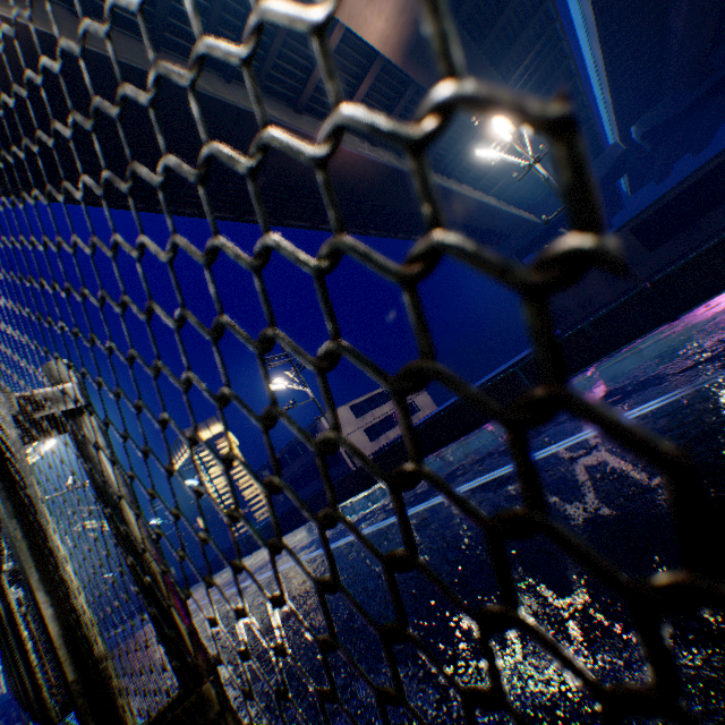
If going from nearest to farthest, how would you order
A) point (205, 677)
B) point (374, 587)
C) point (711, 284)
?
point (205, 677) → point (374, 587) → point (711, 284)

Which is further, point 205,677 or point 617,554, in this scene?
point 617,554

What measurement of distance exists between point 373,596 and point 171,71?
21.2ft

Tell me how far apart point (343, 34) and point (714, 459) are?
51.8 ft

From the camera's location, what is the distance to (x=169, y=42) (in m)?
10.1

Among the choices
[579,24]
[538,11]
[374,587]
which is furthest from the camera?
[579,24]

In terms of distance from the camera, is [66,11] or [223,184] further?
[223,184]

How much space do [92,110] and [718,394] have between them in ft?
21.3

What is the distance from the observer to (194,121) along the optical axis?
35.2 feet

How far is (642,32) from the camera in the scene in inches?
1016

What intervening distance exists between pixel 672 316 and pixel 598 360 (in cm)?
237

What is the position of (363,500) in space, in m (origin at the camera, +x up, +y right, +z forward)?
(-6.55, 0.03, 17.25)

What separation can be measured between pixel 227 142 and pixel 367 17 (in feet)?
18.7

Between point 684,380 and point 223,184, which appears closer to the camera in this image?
point 684,380

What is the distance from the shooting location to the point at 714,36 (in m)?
32.9

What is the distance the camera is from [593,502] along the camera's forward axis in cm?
408

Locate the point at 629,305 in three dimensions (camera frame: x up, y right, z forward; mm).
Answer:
(1853, 8642, 11742)

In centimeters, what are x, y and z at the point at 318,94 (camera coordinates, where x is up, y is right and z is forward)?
(1044, -170, 1412)

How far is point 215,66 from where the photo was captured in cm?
1130

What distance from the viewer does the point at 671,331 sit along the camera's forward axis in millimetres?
9883

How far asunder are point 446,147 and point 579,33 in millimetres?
14109

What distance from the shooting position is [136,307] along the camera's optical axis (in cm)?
29

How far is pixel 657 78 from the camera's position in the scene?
109ft
